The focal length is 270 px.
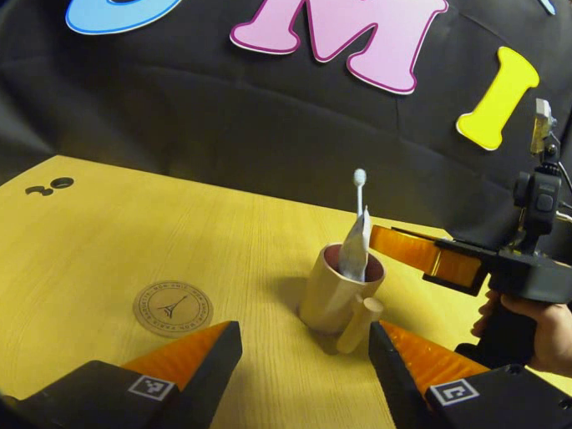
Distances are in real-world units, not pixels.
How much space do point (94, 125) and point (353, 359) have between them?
0.667 m

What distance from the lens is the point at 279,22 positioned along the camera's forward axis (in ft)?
1.121

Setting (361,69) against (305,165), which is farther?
(305,165)

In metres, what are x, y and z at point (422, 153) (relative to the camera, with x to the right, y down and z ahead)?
(0.297, -0.152, 0.520)

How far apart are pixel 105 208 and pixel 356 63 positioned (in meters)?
0.534

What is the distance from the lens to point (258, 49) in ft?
1.234

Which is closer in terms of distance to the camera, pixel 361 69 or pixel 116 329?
pixel 116 329

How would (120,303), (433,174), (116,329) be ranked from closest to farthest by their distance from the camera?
(116,329), (120,303), (433,174)

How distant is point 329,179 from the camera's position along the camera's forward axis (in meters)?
0.567

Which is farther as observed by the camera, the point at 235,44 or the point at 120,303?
the point at 235,44

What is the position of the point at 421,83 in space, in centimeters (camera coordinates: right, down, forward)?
(26.1, -29.6, 41.8)

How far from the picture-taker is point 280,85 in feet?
1.406

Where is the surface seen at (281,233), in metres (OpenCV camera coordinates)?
(-0.008, 0.038, 0.476)

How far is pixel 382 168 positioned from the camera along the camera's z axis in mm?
548

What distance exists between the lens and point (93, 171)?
1.591 feet

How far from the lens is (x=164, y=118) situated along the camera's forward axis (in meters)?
0.457

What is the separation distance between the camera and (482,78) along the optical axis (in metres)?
0.394

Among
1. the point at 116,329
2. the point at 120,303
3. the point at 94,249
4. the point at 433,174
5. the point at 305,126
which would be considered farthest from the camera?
the point at 433,174

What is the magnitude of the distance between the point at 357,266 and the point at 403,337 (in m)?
0.135

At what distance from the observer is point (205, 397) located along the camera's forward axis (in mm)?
82

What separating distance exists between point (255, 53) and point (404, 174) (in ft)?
1.387

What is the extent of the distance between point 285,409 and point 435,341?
0.260m

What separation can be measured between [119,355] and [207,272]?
17.6 centimetres
